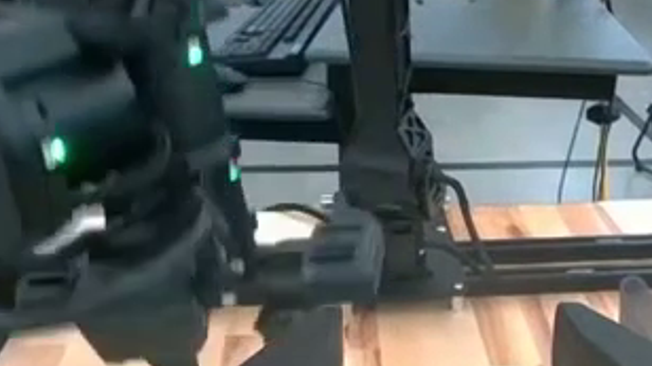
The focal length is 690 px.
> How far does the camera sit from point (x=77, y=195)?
26.0 cm
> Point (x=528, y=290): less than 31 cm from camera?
No
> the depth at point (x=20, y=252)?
25.5 cm
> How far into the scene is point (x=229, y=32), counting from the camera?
119.7 cm
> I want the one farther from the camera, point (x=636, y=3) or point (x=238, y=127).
Point (x=636, y=3)
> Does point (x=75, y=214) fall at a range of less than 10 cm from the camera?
No
